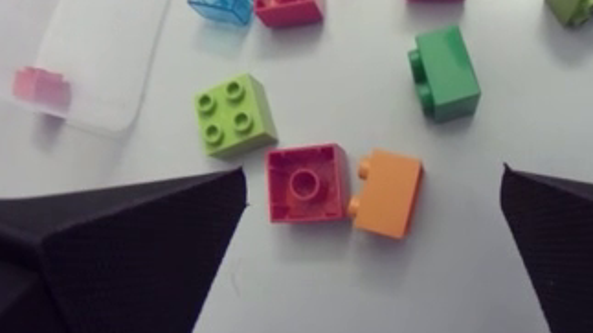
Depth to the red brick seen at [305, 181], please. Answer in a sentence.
The estimated depth of the red brick seen at [305, 181] from the camera is 183 millimeters.
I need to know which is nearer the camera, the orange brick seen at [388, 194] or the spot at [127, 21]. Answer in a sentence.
Between the orange brick seen at [388, 194] and the spot at [127, 21], the lens is nearest to the orange brick seen at [388, 194].
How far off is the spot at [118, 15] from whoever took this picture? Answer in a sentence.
Relative to the camera, the spot at [118, 15] sits at a depth of 256 millimeters.
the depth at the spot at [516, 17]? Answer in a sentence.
Seen from the camera, the spot at [516, 17] lies at a depth of 174 millimeters.
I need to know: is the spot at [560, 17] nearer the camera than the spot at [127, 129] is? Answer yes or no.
yes
